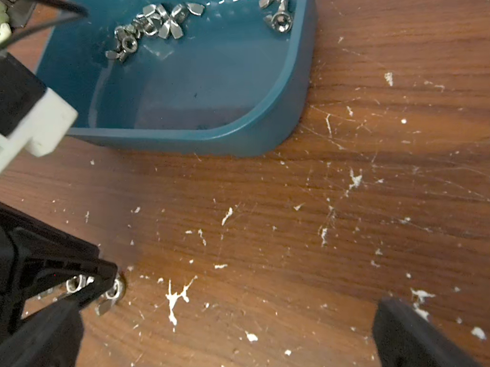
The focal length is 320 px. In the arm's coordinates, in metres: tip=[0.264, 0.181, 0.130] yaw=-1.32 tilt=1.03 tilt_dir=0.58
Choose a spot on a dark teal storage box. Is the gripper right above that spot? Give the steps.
Dark teal storage box: at (209, 93)
Where the gripper would land: (308, 320)
Error right in the picture ≈ -0.060 m
Error up in the picture ≈ 0.159 m
Picture right, in the arm's axes = (cos(yaw), sin(yaw)) = (cos(-1.32), sin(-1.32)) = (0.248, -0.969)
Picture up, in the arm's axes = (-sin(yaw), cos(yaw)) = (0.969, 0.248)
Move = error right * picture right + error up * picture up = -0.060 * (0.248, -0.969) + 0.159 * (0.969, 0.248) = (0.139, 0.098) m
New position = tip + move = (0.264, 0.181) + (0.139, 0.098) = (0.403, 0.279) m
Length of the move = sqrt(0.139^2 + 0.098^2) = 0.170 m
Lined up (within 0.02 m)? 0.170 >= 0.02, so no
